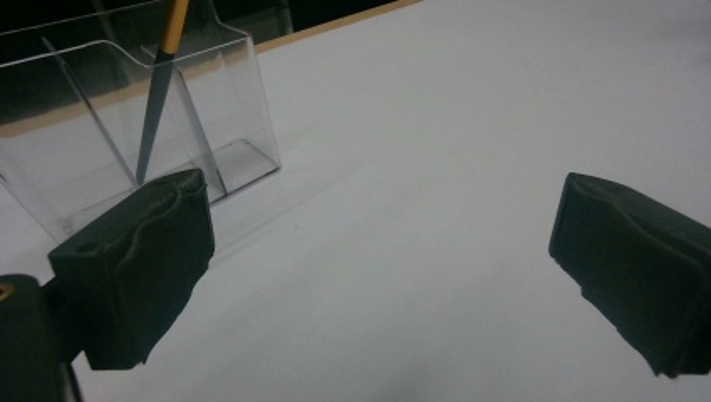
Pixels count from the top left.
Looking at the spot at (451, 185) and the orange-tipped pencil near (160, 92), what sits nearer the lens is the orange-tipped pencil near (160, 92).
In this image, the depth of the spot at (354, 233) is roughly 0.197 meters.
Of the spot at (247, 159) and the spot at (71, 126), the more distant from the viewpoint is the spot at (247, 159).
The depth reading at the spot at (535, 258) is 0.175 meters.
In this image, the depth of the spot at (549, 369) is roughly 0.135 meters.
